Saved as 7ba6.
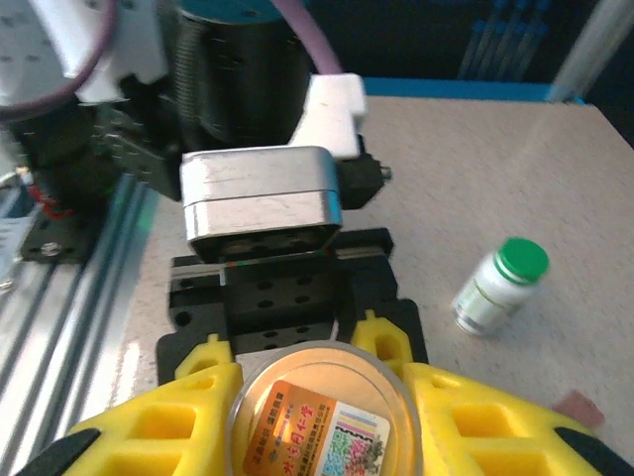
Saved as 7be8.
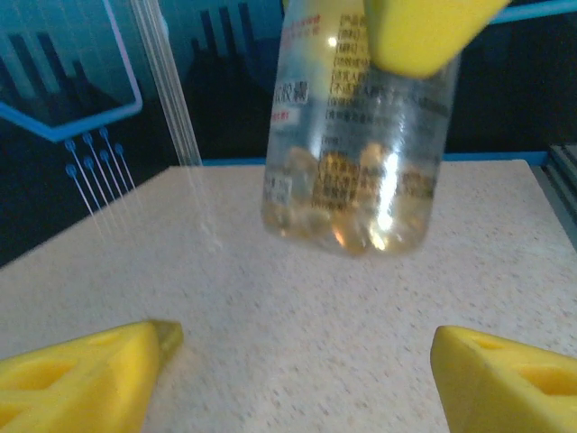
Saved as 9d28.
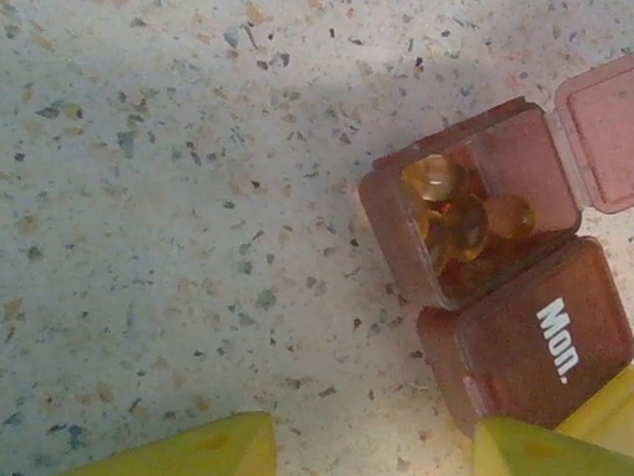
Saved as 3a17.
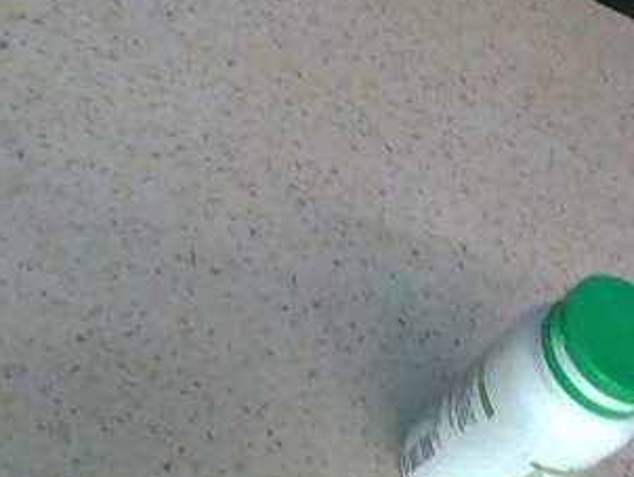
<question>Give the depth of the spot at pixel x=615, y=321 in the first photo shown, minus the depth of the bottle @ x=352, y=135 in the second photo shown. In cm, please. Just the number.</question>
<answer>32.8</answer>
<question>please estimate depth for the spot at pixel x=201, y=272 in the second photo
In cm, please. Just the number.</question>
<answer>41.3</answer>
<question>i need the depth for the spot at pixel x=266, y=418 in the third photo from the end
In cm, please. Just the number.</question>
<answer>24.2</answer>
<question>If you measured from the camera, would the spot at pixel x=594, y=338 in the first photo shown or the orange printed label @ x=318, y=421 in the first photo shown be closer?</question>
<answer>orange printed label @ x=318, y=421 in the first photo shown</answer>
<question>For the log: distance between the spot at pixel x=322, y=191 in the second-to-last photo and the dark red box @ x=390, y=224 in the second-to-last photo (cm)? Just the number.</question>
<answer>1.8</answer>
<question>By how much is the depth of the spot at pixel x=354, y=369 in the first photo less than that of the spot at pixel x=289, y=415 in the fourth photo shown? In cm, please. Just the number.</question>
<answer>21.8</answer>
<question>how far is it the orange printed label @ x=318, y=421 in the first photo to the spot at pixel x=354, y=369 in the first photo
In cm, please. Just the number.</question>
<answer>1.2</answer>
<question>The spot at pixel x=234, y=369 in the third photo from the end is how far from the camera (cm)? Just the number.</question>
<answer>28.3</answer>
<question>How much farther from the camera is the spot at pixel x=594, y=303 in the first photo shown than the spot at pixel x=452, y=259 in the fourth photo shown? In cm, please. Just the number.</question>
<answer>5.5</answer>
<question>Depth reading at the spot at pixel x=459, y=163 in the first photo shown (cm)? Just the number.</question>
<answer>55.2</answer>
